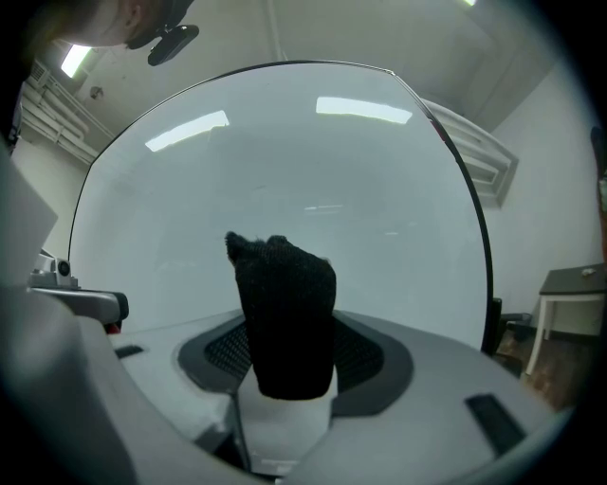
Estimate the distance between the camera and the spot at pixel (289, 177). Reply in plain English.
I'd estimate 171 mm.
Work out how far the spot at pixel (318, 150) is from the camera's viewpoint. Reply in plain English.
I'd estimate 179 mm.
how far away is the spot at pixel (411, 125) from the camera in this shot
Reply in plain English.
Its depth is about 197 mm.
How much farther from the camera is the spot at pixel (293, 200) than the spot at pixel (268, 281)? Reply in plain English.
Close to 79 mm.
